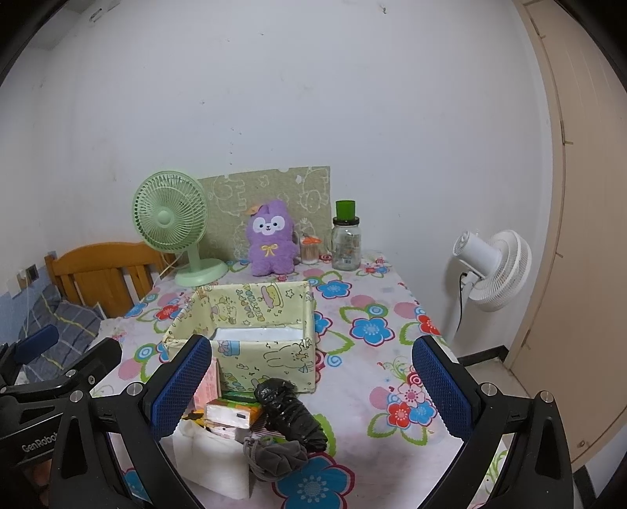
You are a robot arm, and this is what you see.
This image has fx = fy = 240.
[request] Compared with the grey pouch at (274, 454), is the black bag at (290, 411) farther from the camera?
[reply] Yes.
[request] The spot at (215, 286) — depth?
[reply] 39.8 centimeters.
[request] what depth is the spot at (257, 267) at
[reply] 65.5 centimeters.
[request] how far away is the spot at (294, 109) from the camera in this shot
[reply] 61.5 centimeters.
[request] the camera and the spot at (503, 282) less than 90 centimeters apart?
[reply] Yes.
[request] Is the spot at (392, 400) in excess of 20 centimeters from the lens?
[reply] Yes.
